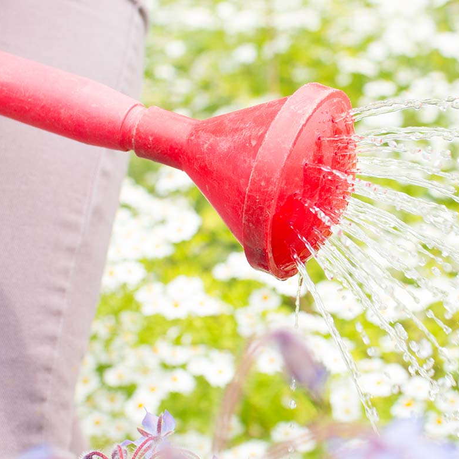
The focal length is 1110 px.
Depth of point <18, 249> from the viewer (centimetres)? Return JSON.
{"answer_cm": 61.9}

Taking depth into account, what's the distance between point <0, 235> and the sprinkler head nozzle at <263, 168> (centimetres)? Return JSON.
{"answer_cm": 18.0}

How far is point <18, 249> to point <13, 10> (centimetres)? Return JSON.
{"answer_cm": 14.0}

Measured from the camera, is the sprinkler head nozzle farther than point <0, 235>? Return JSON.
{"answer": false}

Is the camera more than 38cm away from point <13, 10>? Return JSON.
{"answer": true}

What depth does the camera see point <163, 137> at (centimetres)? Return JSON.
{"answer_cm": 54.6}

